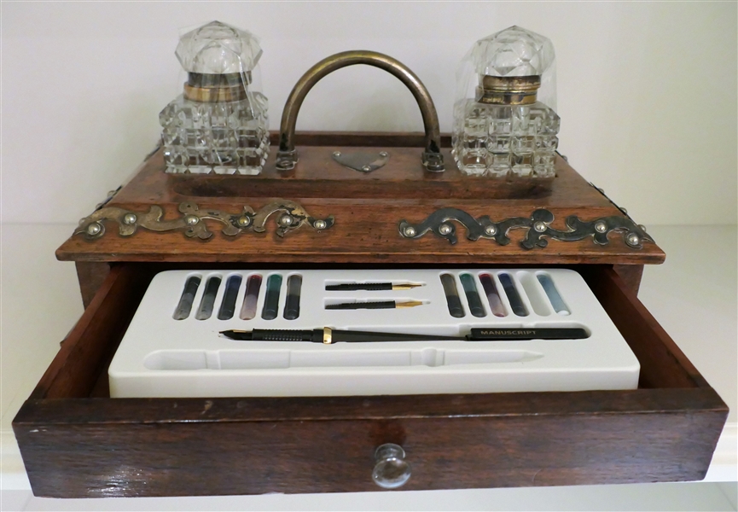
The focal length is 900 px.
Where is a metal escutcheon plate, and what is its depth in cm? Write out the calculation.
Position in the image: (362, 160)
Edge pixels: (333, 159), (387, 160)
Size in pixels = sqrt((387 - 333)^2 + (160 - 159)^2) = 54 px
True size: about 3.2 cm
Depth = focal length * true size / size in pixels = 900 * 3.2 / 54 = 53.3 cm
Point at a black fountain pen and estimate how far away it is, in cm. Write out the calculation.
Position in the image: (399, 337)
Edge pixels: (223, 334), (589, 334)
Size in pixels = 589 - 223 = 366 px
True size: about 16.6 cm
Depth = focal length * true size / size in pixels = 900 * 16.6 / 366 = 40.8 cm
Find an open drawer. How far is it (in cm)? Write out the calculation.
Position in the image: (356, 427)
Edge pixels: (18, 427), (724, 417)
Size in pixels = sqrt((724 - 18)^2 + (427 - 417)^2) = 706 px
True size: about 28.5 cm
Depth = focal length * true size / size in pixels = 900 * 28.5 / 706 = 36.3 cm
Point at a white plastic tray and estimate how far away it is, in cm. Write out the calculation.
Position in the image: (377, 363)
Edge pixels: (121, 346), (624, 341)
Size in pixels = sqrt((624 - 121)^2 + (346 - 341)^2) = 503 px
True size: about 22.0 cm
Depth = focal length * true size / size in pixels = 900 * 22.0 / 503 = 39.4 cm
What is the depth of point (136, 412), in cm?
35.1
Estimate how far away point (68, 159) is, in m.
0.626
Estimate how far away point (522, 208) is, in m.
0.454
